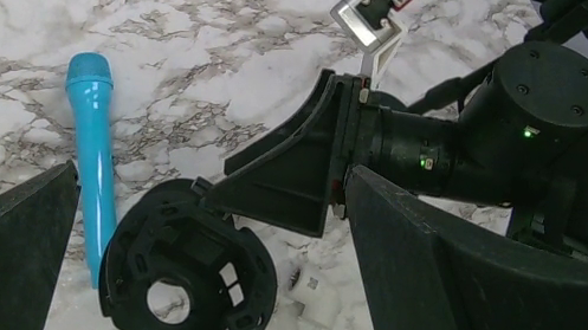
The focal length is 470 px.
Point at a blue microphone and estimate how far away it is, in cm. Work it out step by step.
Location: (94, 166)
Opposite edges: (88, 52), (95, 287)
Size in pixels = √((95 − 88)² + (287 − 52)²) = 235 px
Real size ≈ 23.3 cm
Depth = focal length × real size / size in pixels = 470 × 23.3 / 235 = 46.6 cm
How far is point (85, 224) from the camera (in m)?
0.44
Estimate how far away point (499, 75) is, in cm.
24.3
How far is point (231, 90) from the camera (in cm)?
56.1
